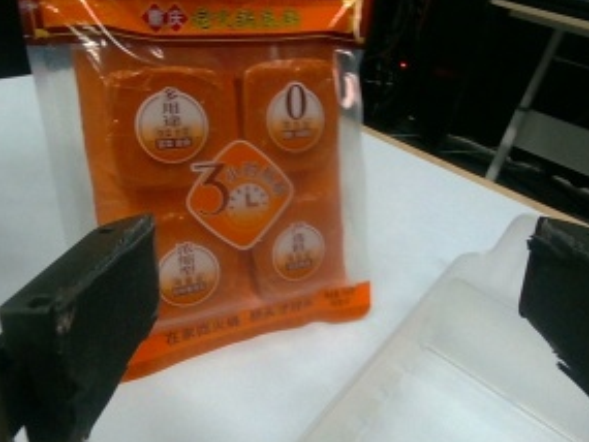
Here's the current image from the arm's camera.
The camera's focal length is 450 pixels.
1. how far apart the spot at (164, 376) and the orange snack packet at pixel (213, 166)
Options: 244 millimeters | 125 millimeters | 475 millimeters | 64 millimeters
125 millimeters
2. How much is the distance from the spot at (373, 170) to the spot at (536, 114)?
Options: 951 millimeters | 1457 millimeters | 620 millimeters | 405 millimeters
1457 millimeters
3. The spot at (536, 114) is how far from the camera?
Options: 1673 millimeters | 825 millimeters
1673 millimeters
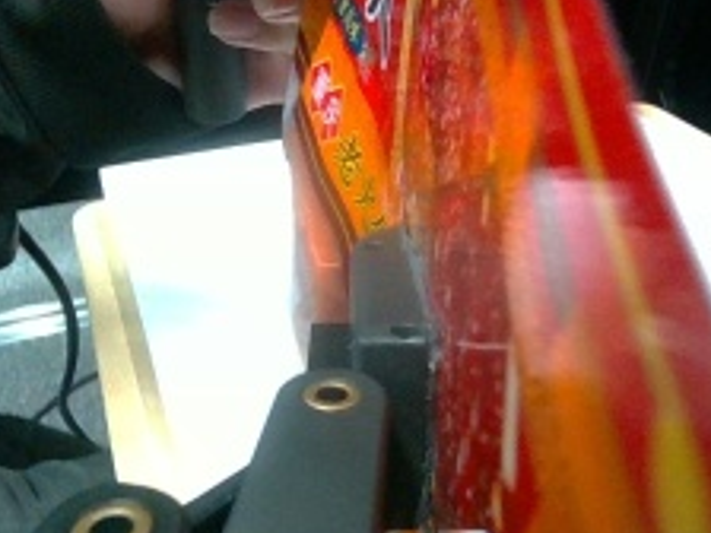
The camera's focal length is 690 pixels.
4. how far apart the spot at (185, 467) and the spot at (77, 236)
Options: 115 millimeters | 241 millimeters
241 millimeters
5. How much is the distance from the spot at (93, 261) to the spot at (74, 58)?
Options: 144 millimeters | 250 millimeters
250 millimeters
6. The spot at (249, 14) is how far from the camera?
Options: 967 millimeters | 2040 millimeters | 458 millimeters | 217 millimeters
217 millimeters
